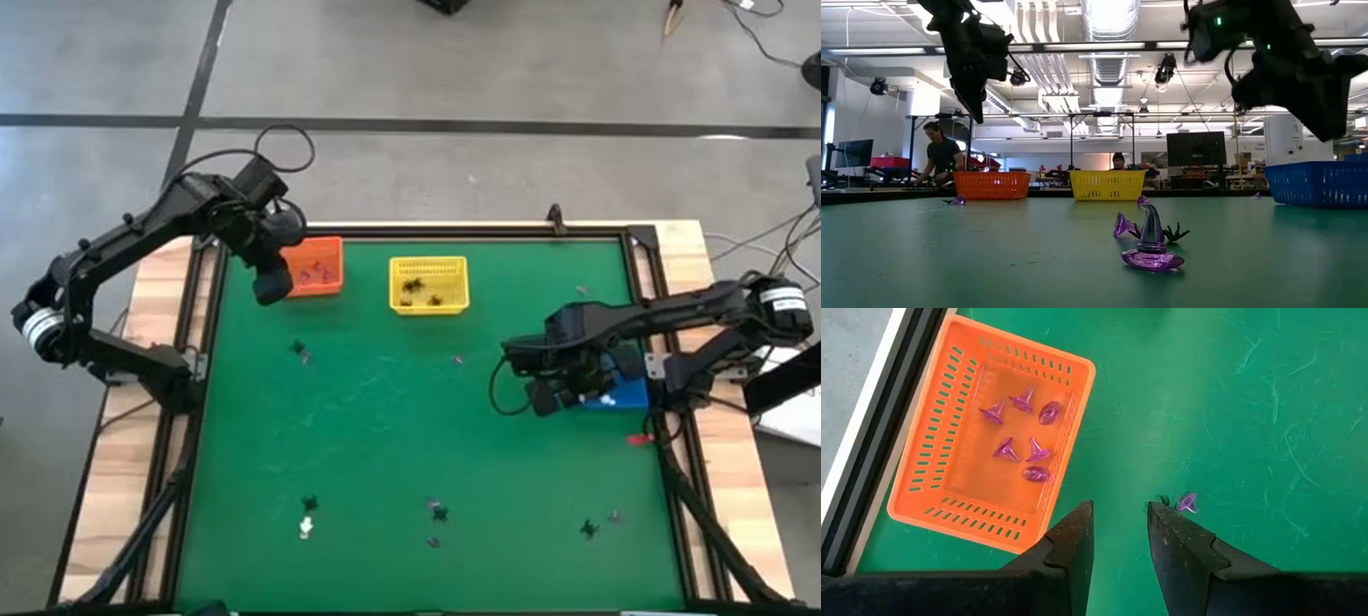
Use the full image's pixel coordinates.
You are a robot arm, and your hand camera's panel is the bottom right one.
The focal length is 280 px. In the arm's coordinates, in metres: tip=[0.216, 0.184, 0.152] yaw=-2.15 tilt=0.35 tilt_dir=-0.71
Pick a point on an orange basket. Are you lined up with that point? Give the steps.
Orange basket: at (936, 493)
Where the gripper would land: (1100, 483)
Offset right in the picture ≈ -0.142 m
Offset up in the picture ≈ -0.004 m
Picture right, in the arm's axes = (cos(yaw), sin(yaw)) = (cos(-2.15), sin(-2.15)) = (-0.547, -0.837)
Picture up, in the arm's axes = (-sin(yaw), cos(yaw)) = (0.837, -0.547)
Move = offset right × picture right + offset up × picture up = -0.142 × (-0.547, -0.837) + (-0.004) × (0.837, -0.547) = (0.074, 0.121) m
Target = tip + move = (0.216, 0.184) + (0.074, 0.121) = (0.290, 0.305) m
Distance to move = √(0.074² + 0.121²) = 0.142 m
Lined up (within 0.02 m)? 0.142 ≥ 0.02, so no
